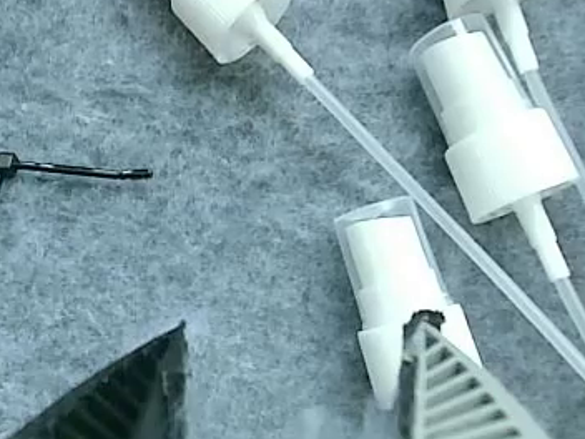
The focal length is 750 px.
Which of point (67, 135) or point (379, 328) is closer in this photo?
point (379, 328)

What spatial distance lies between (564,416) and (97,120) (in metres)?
0.123

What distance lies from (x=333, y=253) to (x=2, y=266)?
77 mm

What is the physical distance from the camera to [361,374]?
168 mm

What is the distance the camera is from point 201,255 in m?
0.170

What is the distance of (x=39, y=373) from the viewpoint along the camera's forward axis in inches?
6.48

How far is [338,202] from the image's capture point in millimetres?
174

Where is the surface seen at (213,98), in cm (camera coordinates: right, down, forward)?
(-1.9, -2.8, 17.6)

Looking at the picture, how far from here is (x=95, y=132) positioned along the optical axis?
0.174 m

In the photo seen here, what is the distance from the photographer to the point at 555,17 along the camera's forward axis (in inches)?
7.15

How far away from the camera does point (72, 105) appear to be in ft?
0.573

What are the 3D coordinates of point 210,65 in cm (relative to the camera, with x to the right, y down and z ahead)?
(-1.9, -3.6, 17.7)

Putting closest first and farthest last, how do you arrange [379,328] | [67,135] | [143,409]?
[143,409], [379,328], [67,135]

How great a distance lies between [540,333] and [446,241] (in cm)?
2.8

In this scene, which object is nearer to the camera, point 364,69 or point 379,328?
point 379,328

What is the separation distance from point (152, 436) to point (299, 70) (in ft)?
0.288

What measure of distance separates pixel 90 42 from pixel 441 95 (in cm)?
8.2

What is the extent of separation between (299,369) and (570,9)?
0.337 feet

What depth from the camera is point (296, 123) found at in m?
0.176

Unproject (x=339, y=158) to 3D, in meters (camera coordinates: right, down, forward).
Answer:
(0.011, -0.014, 0.175)

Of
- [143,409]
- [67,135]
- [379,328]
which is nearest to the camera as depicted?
[143,409]

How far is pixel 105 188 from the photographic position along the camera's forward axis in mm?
172
